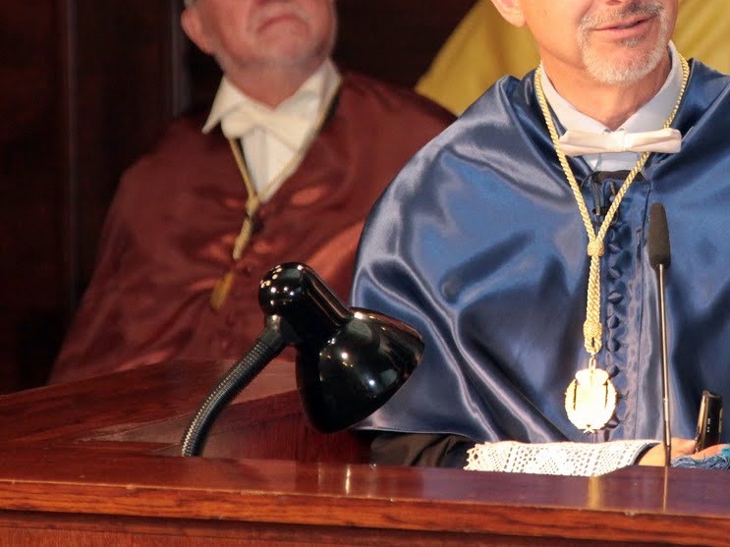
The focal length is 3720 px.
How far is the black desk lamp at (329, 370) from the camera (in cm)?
433.6
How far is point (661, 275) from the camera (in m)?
4.125
